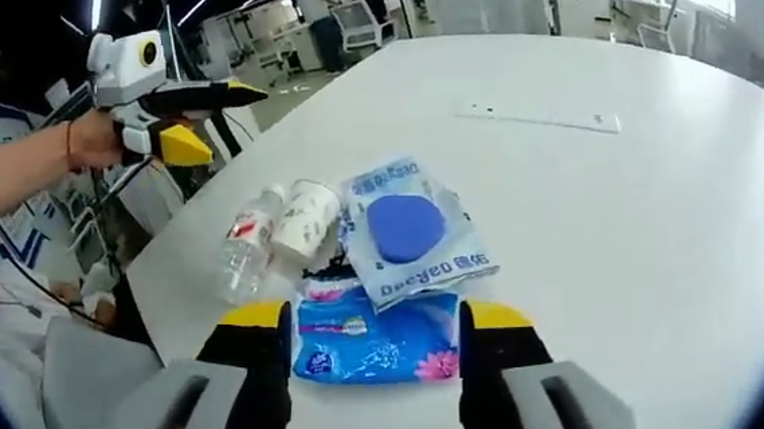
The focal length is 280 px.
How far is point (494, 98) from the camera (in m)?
0.484
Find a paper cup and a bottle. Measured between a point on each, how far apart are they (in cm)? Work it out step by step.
Paper cup: pixel (310, 211), depth ≈ 29.3 cm
Bottle: pixel (245, 251), depth ≈ 28.9 cm
Difference across the image ≈ 9.2 cm
Depth difference = 29.3 − 28.9 = 0.4 cm
Total distance = √(difference across the image² + depth difference²) = √(9.2² + 0.4²) = 9.2 cm
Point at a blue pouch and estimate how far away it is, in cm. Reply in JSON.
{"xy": [349, 345], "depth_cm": 18.8}
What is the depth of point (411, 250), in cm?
24.3
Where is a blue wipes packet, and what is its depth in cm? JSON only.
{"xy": [457, 258], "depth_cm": 21.0}
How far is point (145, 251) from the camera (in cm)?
42.7
